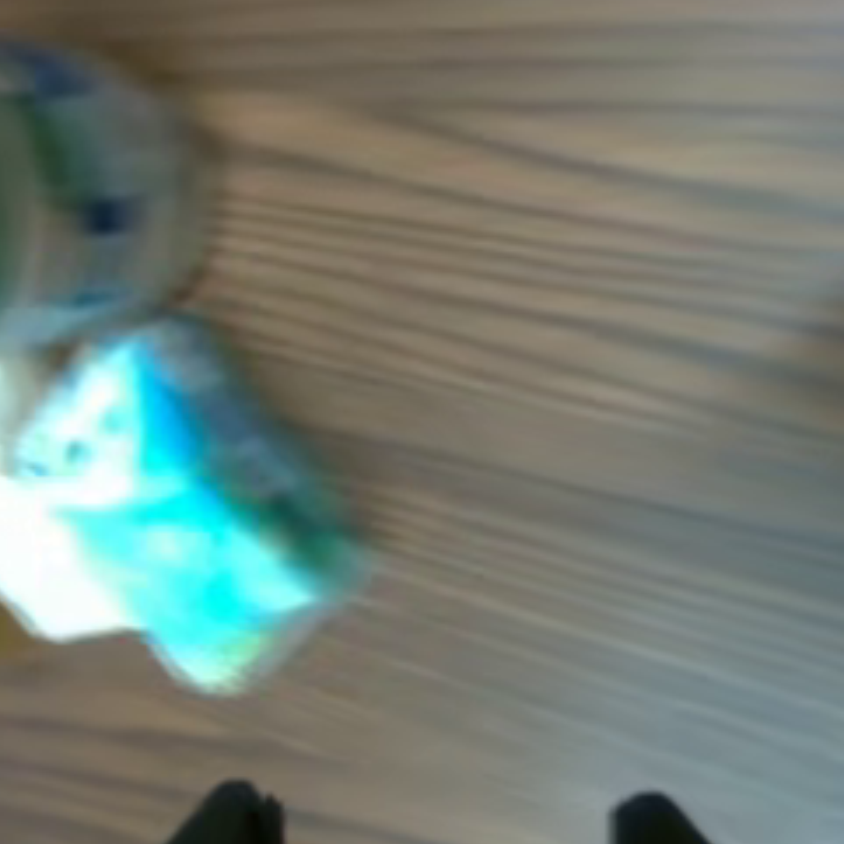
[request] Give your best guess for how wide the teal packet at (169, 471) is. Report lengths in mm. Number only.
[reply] 54
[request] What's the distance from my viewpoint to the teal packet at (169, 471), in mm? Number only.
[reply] 246
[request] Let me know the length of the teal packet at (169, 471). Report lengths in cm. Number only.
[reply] 8.1
